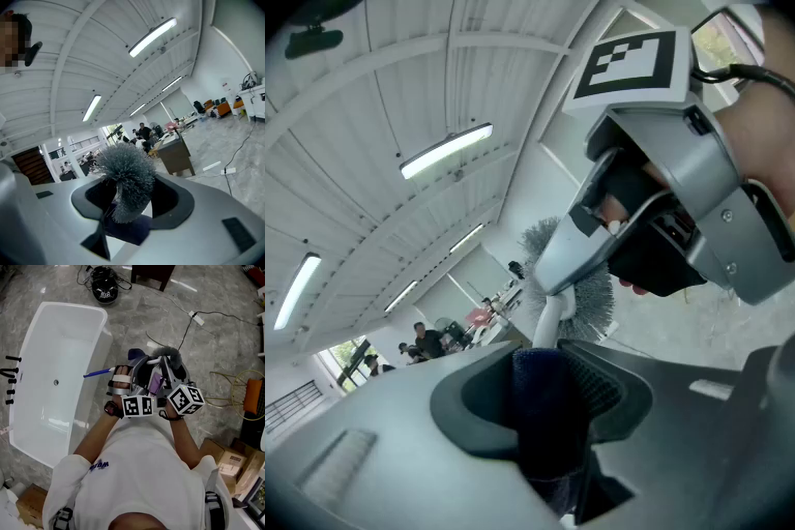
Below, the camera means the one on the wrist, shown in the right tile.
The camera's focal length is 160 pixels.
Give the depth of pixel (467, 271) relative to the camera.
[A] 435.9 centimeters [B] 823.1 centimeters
A
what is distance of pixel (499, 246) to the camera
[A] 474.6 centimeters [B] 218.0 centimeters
A
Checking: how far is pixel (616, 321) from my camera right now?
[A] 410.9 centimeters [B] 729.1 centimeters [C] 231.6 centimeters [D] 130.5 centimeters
D
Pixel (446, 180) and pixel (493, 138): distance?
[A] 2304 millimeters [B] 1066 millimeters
B
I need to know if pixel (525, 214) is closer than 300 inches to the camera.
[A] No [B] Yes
B
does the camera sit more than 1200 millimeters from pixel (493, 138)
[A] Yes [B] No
A
